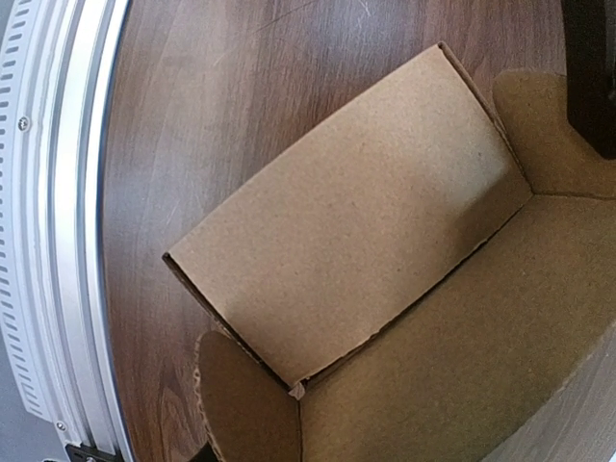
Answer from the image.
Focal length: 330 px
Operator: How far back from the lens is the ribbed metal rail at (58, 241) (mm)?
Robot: 186 millimeters.
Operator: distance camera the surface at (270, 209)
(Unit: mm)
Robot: 115 millimeters.
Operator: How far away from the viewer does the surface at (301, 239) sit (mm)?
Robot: 117 millimeters.
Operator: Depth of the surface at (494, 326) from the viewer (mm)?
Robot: 76 millimeters.
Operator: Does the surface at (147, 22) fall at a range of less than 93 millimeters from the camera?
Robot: Nope.
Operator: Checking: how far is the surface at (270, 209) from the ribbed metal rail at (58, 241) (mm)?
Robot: 183 millimeters.
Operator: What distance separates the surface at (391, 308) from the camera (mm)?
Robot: 121 millimeters.
